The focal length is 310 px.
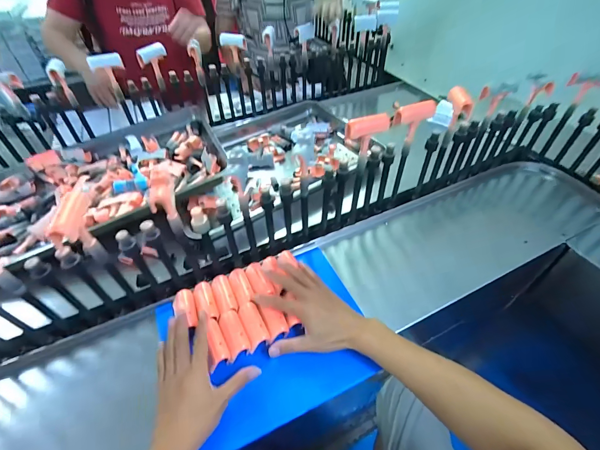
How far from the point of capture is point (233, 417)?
46.6 centimetres

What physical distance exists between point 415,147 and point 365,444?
1.04 meters

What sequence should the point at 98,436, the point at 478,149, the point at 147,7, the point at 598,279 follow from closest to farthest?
1. the point at 98,436
2. the point at 598,279
3. the point at 478,149
4. the point at 147,7

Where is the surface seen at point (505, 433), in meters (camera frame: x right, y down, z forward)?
(0.239, 0.242, 0.357)

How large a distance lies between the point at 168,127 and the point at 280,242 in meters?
0.53

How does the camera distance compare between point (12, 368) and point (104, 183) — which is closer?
point (12, 368)

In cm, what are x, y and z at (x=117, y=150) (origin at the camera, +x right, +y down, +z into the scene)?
(-51.1, -21.0, 86.2)

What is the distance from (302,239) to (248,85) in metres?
0.62

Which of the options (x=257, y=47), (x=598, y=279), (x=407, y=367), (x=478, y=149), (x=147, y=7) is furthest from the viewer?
(x=257, y=47)

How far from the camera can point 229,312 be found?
0.54 m

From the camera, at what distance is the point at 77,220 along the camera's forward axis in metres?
0.40

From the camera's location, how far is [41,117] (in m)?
0.83

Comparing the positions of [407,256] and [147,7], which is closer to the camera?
[407,256]

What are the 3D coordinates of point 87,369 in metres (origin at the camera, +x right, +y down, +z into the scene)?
(-0.362, 0.246, 0.523)

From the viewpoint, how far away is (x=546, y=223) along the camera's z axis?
0.73 m

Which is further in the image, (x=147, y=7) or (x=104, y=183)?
(x=147, y=7)

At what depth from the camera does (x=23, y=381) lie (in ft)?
1.68

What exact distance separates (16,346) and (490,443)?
0.71m

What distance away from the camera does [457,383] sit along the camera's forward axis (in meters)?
0.40

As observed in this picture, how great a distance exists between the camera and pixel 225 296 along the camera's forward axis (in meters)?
0.56

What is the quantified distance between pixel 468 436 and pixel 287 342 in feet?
0.87

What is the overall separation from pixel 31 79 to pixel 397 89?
1703mm

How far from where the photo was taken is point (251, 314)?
53.4 centimetres
